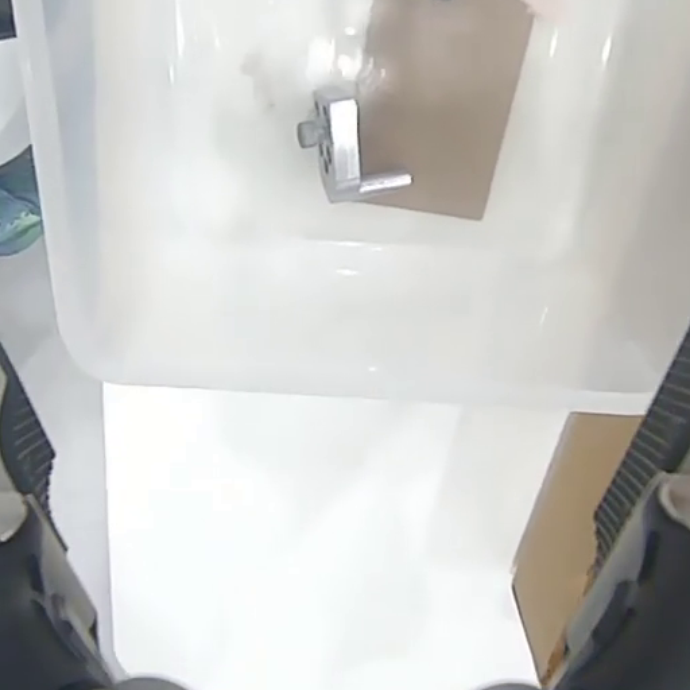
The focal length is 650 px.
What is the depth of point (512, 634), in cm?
39.8
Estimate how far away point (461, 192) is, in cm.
27.0
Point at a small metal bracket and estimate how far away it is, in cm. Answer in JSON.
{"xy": [332, 128], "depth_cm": 24.6}
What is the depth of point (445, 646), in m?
0.404
